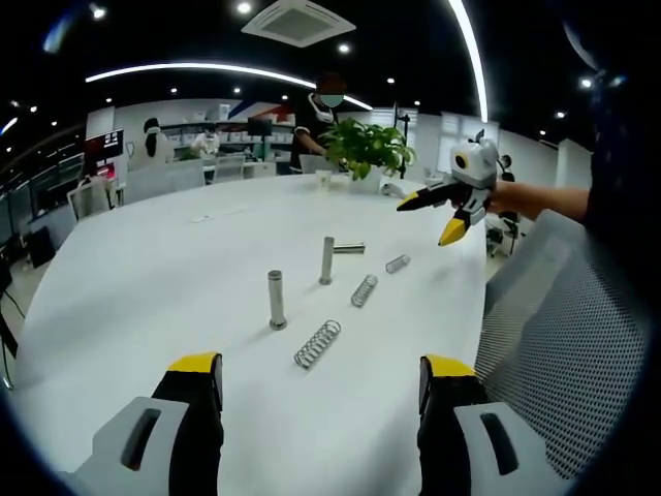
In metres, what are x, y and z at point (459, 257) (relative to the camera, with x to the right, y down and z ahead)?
(0.256, 0.003, 0.374)

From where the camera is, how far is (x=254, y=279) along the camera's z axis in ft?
0.863

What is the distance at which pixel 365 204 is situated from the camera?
0.709 meters

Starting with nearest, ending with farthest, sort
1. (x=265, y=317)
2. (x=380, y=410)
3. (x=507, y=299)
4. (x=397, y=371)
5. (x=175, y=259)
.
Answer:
(x=380, y=410)
(x=397, y=371)
(x=265, y=317)
(x=507, y=299)
(x=175, y=259)

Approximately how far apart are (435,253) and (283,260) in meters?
0.277

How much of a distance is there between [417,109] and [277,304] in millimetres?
5424

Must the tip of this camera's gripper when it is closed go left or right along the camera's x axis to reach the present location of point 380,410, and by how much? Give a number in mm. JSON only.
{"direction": "right", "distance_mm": 34}

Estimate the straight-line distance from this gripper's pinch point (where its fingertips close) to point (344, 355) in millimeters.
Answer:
62

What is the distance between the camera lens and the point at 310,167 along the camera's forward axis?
141.2 cm

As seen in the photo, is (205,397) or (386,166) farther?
(386,166)

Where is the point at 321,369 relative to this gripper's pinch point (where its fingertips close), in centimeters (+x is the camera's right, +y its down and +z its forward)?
(-0.9, 3.1, 4.1)

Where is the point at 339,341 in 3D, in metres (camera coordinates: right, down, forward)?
(0.010, 0.077, 0.186)

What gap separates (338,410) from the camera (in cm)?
12.4

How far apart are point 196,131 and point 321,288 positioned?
4.893 metres

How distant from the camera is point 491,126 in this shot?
3.067 metres

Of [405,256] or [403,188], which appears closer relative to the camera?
[405,256]

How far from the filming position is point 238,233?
15.79 inches

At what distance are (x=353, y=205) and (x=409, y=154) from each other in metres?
0.414

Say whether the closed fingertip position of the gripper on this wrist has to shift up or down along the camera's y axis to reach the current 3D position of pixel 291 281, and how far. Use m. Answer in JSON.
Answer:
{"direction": "up", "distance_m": 0.027}

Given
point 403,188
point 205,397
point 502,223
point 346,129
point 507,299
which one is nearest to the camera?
point 205,397

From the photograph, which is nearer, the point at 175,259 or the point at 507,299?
the point at 507,299

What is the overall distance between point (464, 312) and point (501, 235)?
144.96 inches

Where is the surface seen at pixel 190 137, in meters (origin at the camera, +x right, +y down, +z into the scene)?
(-2.820, -2.420, 3.338)

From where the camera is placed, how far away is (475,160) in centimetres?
25.4

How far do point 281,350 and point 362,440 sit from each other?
0.100 meters

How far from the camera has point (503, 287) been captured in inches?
10.23

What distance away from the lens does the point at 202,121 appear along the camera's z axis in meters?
3.373
